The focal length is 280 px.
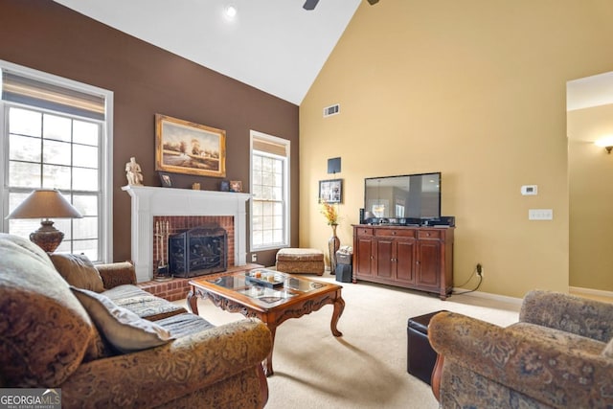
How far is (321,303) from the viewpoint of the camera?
2402 millimetres

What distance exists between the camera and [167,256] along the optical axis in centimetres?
393

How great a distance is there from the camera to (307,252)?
16.6ft

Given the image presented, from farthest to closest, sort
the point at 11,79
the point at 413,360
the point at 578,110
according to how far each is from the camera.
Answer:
the point at 578,110 > the point at 11,79 > the point at 413,360

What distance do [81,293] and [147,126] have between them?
134 inches

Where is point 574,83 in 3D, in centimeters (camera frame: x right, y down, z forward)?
(321, -145, 333)

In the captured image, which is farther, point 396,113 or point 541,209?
point 396,113

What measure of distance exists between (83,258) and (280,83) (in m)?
4.36

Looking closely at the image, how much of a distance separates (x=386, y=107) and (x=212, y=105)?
2944 millimetres

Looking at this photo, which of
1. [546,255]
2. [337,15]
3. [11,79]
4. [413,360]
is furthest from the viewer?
[337,15]

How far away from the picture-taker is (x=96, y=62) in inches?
135

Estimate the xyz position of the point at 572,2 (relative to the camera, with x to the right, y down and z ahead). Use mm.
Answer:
(3149, -2394, 3289)

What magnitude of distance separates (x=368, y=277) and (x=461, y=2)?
4.27 metres

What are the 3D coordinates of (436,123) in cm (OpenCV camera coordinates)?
(198, -125, 425)

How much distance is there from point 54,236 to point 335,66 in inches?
199

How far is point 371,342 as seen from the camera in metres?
2.47

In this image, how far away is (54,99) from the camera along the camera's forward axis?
3158 mm

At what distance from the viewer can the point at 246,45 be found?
451 centimetres

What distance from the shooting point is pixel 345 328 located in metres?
2.76

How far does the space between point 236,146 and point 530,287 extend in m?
4.78

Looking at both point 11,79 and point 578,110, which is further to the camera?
point 578,110

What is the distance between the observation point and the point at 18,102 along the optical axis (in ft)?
9.66

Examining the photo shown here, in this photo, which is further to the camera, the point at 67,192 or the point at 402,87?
the point at 402,87
